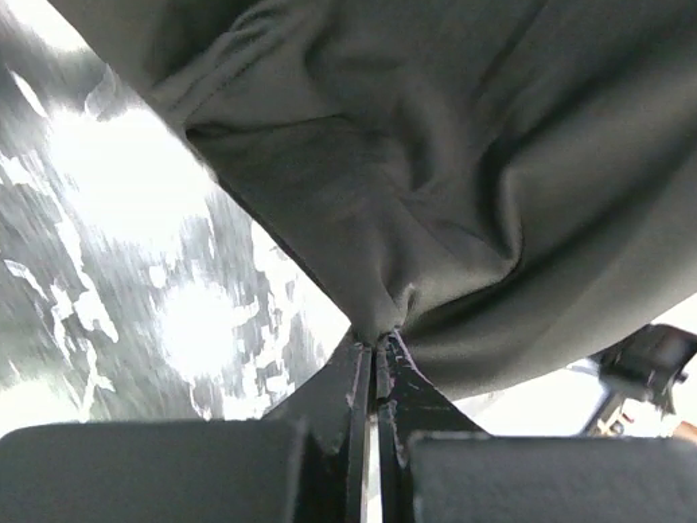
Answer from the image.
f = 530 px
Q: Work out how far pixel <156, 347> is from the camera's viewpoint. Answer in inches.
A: Around 10.9 inches
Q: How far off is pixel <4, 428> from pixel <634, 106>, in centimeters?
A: Around 29.0 centimeters
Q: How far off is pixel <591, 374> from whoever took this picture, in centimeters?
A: Around 55.3 centimeters
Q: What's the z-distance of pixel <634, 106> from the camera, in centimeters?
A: Around 15.4 centimeters
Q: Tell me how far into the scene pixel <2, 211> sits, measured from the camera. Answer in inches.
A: Around 8.0 inches
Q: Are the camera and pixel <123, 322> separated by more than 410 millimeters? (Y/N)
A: N
